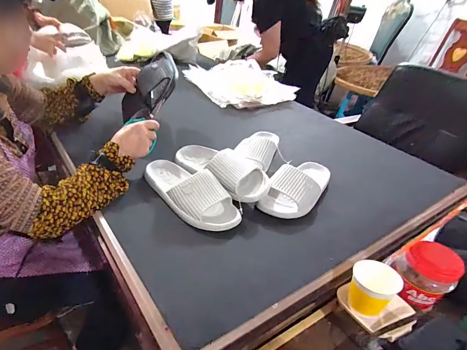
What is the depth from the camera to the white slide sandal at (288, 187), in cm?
68.3
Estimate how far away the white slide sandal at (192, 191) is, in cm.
64.2
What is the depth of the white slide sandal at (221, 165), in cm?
70.4
